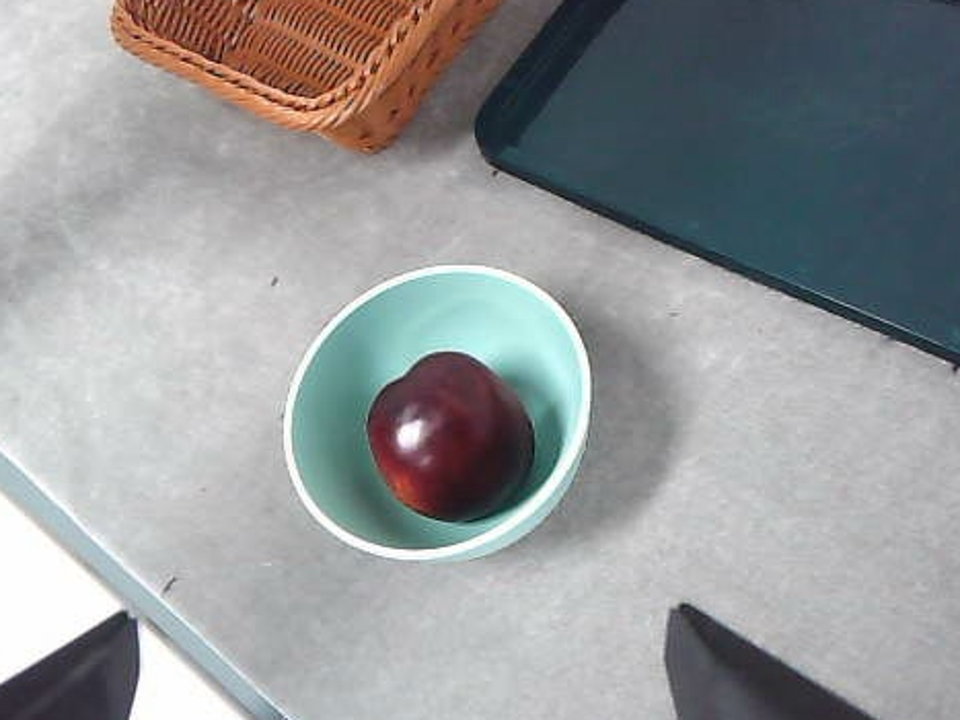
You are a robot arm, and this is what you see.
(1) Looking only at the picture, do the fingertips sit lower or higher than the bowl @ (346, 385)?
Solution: lower
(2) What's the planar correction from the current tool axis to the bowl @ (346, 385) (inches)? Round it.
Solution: left 1 in / down 2 in
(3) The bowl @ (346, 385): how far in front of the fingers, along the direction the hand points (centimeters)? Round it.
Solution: 26 cm
